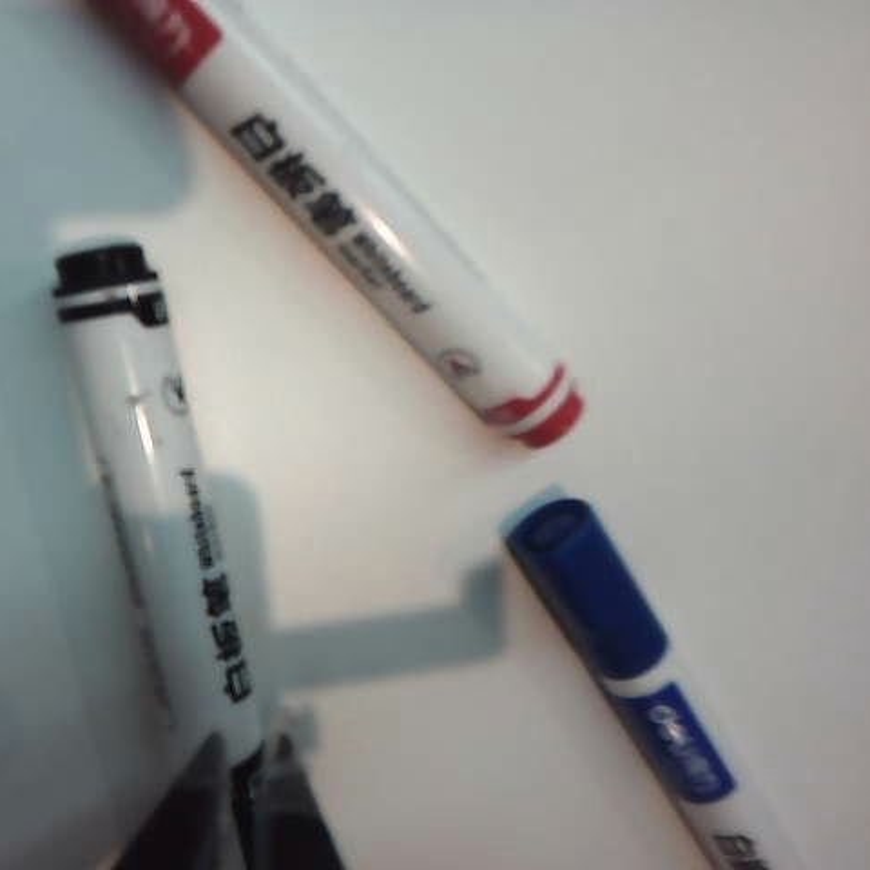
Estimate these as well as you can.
The blue marker at 560,548 sideways from the fingers: how far?
Answer: right: 48 millimetres
Forward gap along the approach axis between gripper tips and the blue marker at 560,548?
Answer: 48 millimetres
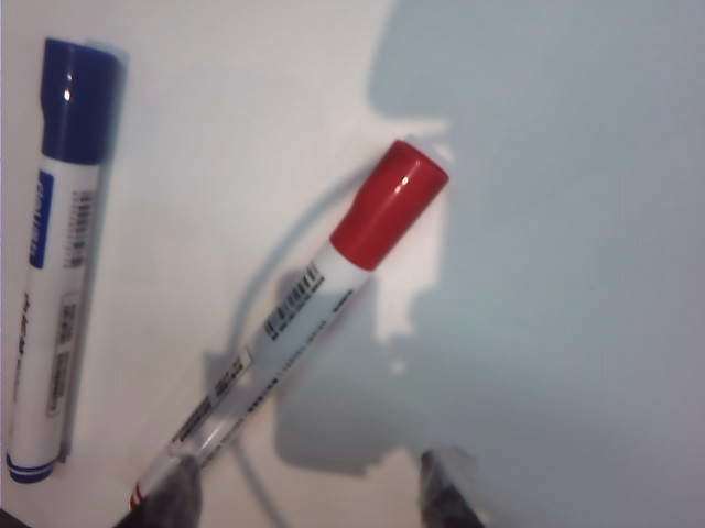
The red-ended white marker at 404,180 sideways from the fingers: how far?
Answer: right: 19 millimetres
Forward gap along the approach axis between gripper tips and the red-ended white marker at 404,180?
Answer: 49 millimetres
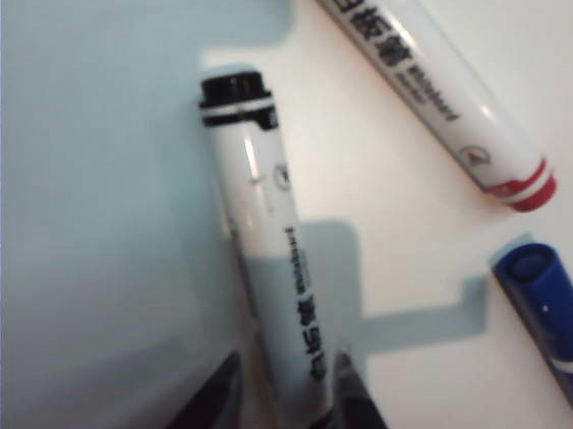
The blue marker at 530,273 sideways from the fingers: how far?
Answer: right: 59 millimetres
Forward gap along the approach axis between gripper tips and the blue marker at 530,273?
Answer: 29 millimetres
